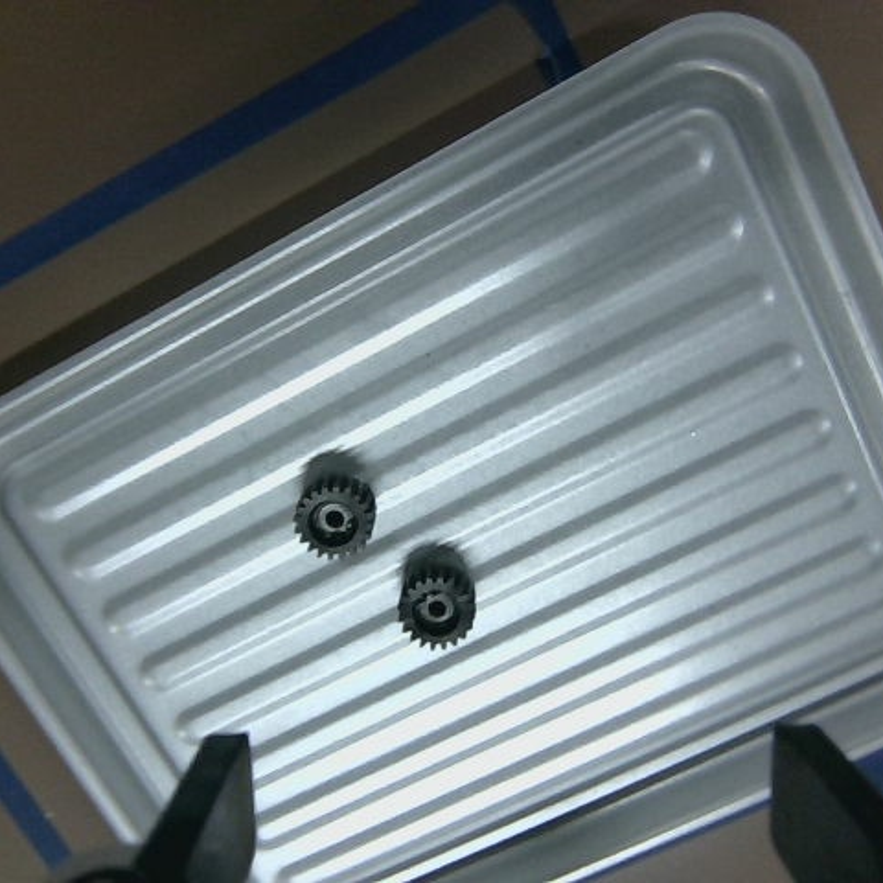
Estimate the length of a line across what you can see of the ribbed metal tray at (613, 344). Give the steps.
Actual size ~ 20.3 cm
Edges: (319, 221), (663, 840)
Size in pixels = sqrt((663 - 319)**2 + (840 - 221)**2) = 708 px
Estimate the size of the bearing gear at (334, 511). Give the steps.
Actual size ~ 2.1 cm
Edges: (334, 477), (334, 556)
Size in pixels = 556 - 477 = 79 px
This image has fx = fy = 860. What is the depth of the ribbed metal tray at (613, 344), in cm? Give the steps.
Distance from the camera = focal length * actual size / size in pixels = 860 * 20.3 / 708 = 24.7 cm
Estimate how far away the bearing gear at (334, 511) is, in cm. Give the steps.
Distance from the camera = focal length * actual size / size in pixels = 860 * 2.1 / 79 = 22.9 cm
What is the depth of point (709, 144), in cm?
21.5
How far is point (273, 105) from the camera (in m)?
0.217
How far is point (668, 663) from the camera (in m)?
0.248
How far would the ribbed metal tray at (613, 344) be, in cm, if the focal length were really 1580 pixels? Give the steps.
Distance from the camera = focal length * actual size / size in pixels = 1580 * 20.3 / 708 = 45.3 cm
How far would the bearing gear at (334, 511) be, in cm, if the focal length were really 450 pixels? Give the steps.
Distance from the camera = focal length * actual size / size in pixels = 450 * 2.1 / 79 = 12.0 cm
